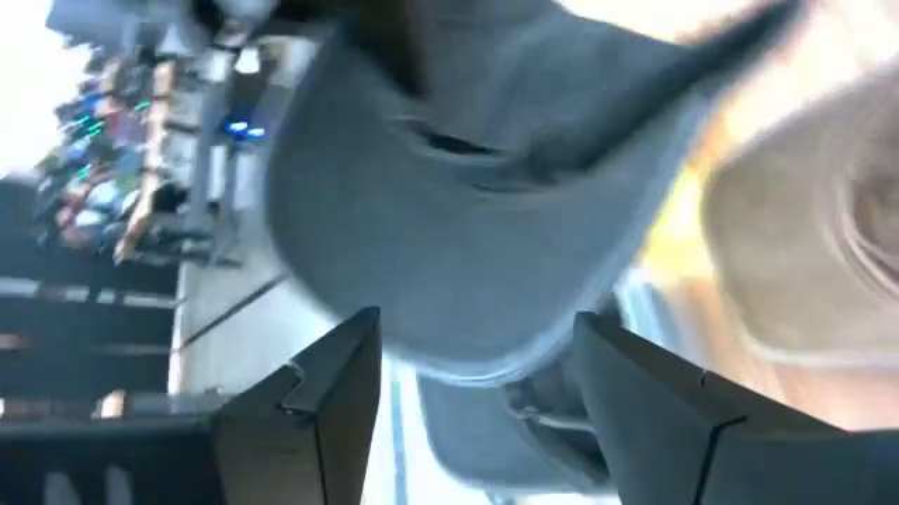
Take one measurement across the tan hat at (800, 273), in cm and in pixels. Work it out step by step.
Physical size ~ 15.0 cm
Edge pixels: (800, 112), (800, 361)
Size in pixels = 361 - 112 = 249 px
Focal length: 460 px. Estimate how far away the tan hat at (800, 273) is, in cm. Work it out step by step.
Depth = focal length * physical size / size in pixels = 460 * 15.0 / 249 = 27.7 cm
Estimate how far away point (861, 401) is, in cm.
27.2
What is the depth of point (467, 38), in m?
0.214
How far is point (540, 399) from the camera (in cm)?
37.1
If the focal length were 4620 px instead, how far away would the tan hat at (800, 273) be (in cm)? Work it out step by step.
Depth = focal length * physical size / size in pixels = 4620 * 15.0 / 249 = 278.3 cm
